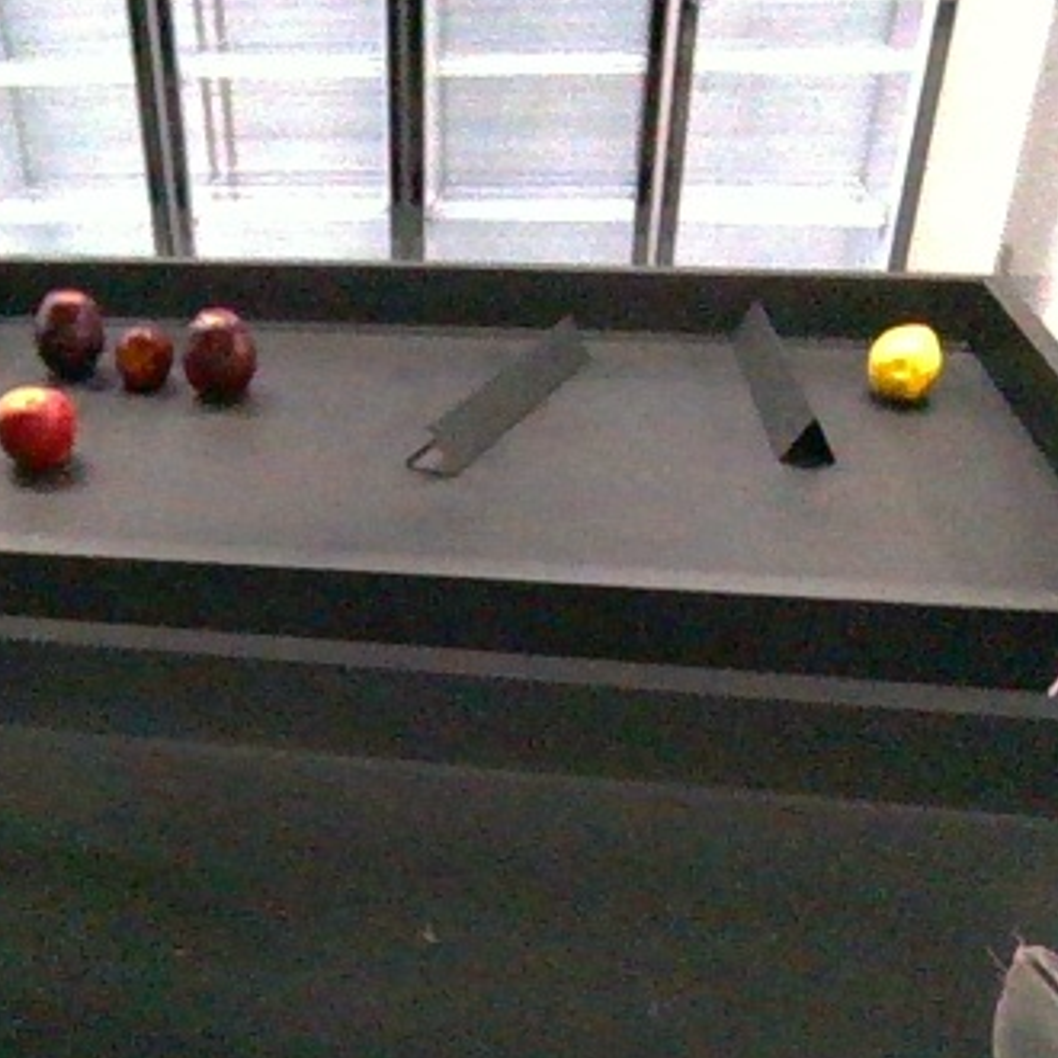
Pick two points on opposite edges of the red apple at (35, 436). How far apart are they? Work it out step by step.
Actual size: about 8.1 cm
Edges: (35, 386), (35, 472)
Apparent size = 472 - 386 = 86 px
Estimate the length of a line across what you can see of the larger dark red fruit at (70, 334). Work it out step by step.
Actual size: about 9.4 cm
Edges: (70, 290), (70, 379)
Apparent size = 379 - 290 = 89 px
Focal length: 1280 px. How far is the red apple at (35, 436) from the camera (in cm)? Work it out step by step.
Depth = focal length * actual size / apparent size = 1280 * 8.1 / 86 = 120.6 cm
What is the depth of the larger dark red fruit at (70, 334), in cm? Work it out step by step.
Depth = focal length * actual size / apparent size = 1280 * 9.4 / 89 = 135.2 cm
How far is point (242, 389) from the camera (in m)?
1.317
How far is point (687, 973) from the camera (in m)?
0.657
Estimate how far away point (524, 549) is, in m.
1.027
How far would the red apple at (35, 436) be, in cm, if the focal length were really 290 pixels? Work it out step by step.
Depth = focal length * actual size / apparent size = 290 * 8.1 / 86 = 27.3 cm
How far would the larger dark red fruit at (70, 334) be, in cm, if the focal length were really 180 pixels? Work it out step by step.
Depth = focal length * actual size / apparent size = 180 * 9.4 / 89 = 19.0 cm
